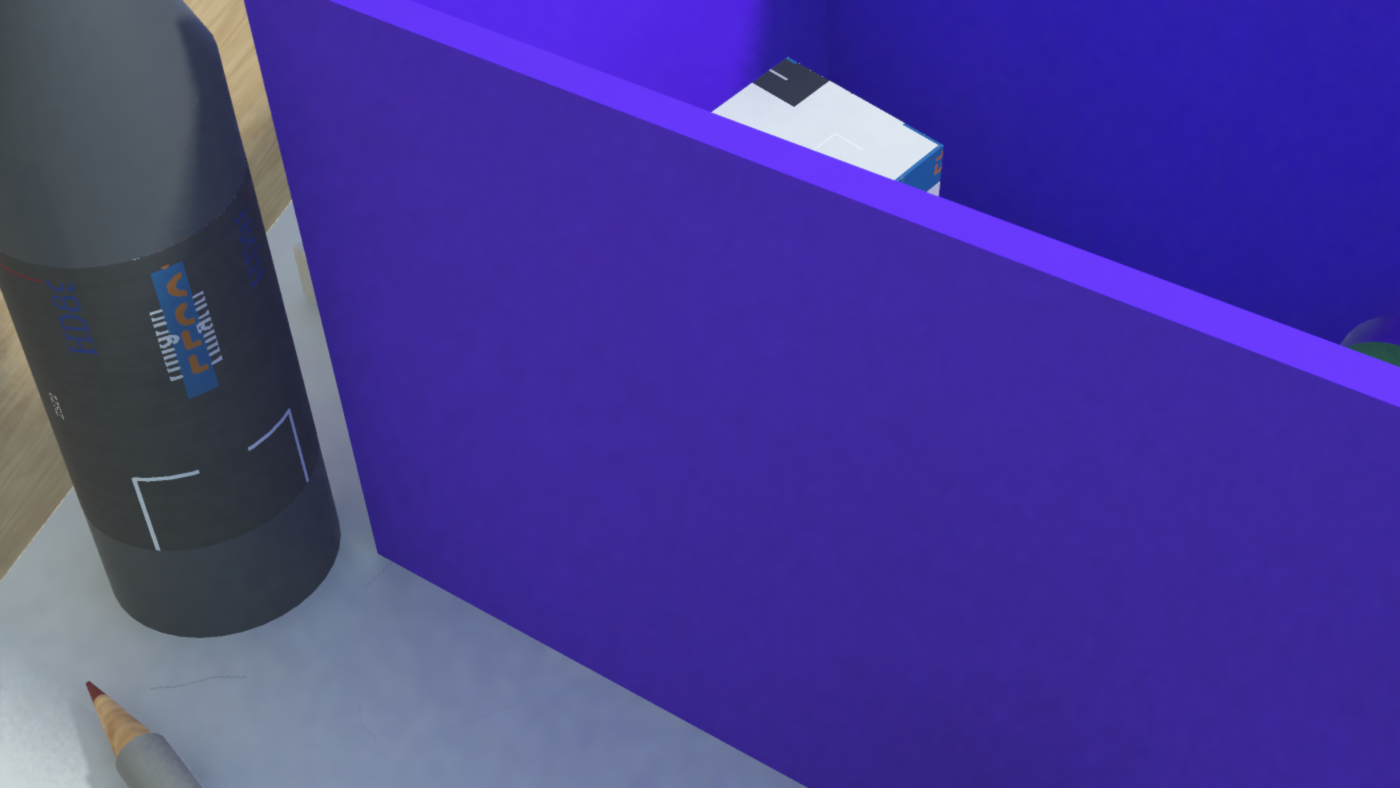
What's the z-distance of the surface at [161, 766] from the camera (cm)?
~61.4 centimetres.
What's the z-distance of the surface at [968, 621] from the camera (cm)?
~51.9 centimetres.
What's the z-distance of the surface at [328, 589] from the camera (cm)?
~68.4 centimetres.
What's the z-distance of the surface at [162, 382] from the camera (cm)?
~60.1 centimetres.
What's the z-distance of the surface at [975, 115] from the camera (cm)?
~76.7 centimetres.
